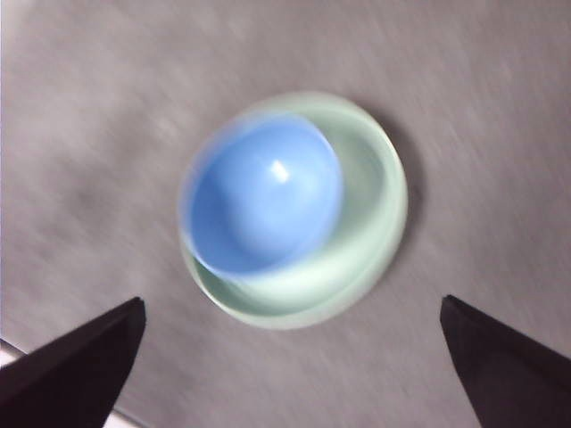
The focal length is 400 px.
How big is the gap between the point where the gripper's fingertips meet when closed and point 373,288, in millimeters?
200

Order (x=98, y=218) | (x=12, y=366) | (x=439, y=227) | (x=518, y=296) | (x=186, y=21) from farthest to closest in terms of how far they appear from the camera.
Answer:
1. (x=186, y=21)
2. (x=98, y=218)
3. (x=439, y=227)
4. (x=518, y=296)
5. (x=12, y=366)

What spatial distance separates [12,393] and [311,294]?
0.880 ft

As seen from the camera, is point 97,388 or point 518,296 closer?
point 97,388

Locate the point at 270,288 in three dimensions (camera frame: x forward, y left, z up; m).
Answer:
(0.348, 0.019, -0.065)

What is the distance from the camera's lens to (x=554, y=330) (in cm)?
25.7

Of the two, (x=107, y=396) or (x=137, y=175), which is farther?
(x=137, y=175)

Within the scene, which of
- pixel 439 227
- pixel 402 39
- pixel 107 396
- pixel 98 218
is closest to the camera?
pixel 107 396

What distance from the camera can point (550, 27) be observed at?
31.2 cm

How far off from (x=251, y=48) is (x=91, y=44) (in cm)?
28.0

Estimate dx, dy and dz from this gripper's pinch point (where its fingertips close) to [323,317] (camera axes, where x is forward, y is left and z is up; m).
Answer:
(0.198, -0.024, -0.054)

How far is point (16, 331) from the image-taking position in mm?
462

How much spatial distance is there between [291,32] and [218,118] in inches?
4.63

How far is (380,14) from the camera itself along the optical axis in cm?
38.3

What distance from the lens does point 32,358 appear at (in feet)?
0.281

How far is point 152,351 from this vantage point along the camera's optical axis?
37.8cm

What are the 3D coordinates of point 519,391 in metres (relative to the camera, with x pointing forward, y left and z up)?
(0.086, -0.048, -0.038)

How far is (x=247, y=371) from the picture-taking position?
0.335m

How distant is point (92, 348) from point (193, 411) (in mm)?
287

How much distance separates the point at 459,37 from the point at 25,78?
2.032 feet

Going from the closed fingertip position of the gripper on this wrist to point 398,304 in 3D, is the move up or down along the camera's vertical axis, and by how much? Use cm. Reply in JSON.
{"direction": "down", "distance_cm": 3.9}

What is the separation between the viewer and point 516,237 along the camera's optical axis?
0.281 metres

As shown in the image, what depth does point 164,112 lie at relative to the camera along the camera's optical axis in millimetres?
465

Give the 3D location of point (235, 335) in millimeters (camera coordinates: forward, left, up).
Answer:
(349, 50, -106)

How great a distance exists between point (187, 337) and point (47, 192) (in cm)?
29.4

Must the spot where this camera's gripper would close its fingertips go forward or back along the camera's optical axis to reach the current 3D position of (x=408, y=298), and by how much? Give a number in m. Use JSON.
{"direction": "forward", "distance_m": 0.176}

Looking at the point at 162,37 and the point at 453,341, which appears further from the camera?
the point at 162,37
